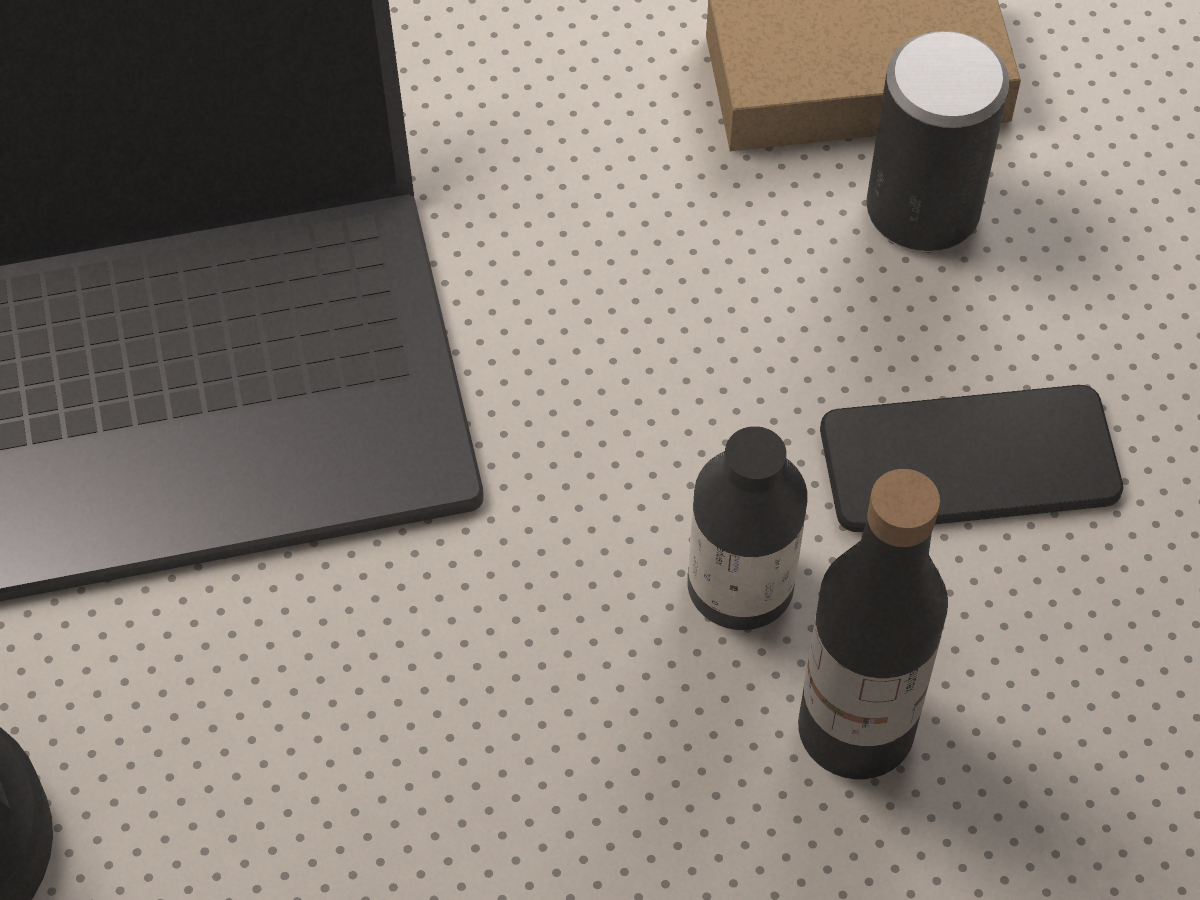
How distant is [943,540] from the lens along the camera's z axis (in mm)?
1398

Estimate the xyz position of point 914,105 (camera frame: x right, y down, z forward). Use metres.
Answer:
(0.168, -0.184, 1.396)

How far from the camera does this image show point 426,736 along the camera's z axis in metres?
1.336

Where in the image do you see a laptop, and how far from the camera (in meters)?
[211,289], 1.463 meters

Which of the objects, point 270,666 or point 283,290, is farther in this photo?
point 283,290

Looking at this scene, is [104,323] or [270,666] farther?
[104,323]

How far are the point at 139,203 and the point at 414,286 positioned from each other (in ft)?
0.526

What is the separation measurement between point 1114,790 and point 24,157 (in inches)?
26.43

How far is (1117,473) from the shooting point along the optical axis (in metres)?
1.411

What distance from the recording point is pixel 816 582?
1384 millimetres

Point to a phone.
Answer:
(978, 453)

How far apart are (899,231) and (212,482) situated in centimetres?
41.0

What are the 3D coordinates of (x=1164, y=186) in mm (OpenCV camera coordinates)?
(328, -153, 1522)

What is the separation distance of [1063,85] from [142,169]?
54.4 cm

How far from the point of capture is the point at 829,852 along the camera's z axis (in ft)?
4.281

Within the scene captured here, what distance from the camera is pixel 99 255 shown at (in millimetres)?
1475

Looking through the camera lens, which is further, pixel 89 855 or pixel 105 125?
pixel 105 125

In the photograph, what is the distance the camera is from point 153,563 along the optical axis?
4.511 ft

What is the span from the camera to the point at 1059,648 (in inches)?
53.74
